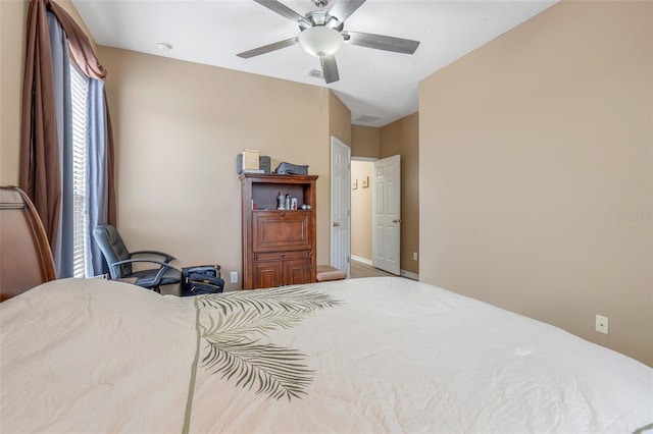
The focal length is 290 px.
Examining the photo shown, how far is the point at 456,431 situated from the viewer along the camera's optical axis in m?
0.64

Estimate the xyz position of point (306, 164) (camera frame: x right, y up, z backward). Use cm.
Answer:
(-27, 71, -394)

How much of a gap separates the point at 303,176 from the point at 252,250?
1.03m

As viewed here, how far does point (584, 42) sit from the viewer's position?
85.9 inches

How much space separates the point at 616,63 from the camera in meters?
2.01

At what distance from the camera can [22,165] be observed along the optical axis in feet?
5.24

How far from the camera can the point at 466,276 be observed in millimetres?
3174

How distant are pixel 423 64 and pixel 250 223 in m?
2.68

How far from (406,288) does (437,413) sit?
103 centimetres

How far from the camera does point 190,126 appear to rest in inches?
133

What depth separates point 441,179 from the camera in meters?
3.53

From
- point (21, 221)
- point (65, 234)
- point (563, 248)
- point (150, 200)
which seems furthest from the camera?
point (150, 200)

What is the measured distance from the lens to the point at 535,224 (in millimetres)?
2523

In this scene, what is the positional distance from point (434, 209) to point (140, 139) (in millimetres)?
3500

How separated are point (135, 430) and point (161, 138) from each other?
131 inches

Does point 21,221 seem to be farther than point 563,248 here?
No

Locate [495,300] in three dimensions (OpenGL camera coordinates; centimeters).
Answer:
(167, -82, -288)

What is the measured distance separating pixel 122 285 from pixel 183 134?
2498 millimetres

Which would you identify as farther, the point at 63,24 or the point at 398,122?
the point at 398,122

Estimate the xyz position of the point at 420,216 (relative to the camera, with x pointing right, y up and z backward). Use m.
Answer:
(1.25, 0.01, -3.84)

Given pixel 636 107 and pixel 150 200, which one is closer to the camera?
pixel 636 107

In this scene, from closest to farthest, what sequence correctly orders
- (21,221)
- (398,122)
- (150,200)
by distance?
(21,221)
(150,200)
(398,122)

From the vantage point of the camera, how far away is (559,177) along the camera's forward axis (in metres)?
2.34
